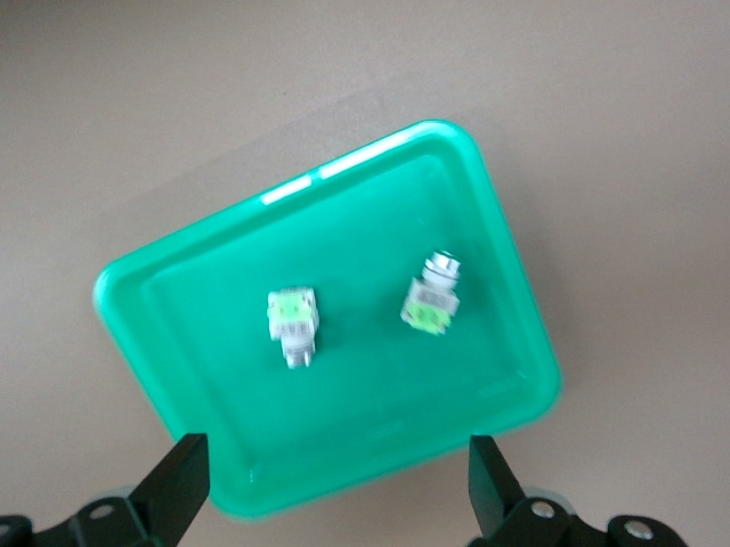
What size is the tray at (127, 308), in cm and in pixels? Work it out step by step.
True size ≈ 33.1 cm
Edges: (156, 412), (517, 253)
Size in pixels = √((517 - 156)² + (412 - 253)²) = 394 px
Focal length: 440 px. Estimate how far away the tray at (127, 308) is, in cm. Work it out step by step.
Depth = focal length · true size / size in pixels = 440 · 33.1 / 394 = 37.0 cm
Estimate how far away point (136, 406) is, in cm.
42.8
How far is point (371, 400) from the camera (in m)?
0.417
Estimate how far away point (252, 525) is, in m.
0.463
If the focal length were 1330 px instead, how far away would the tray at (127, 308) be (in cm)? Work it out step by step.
Depth = focal length · true size / size in pixels = 1330 · 33.1 / 394 = 111.7 cm
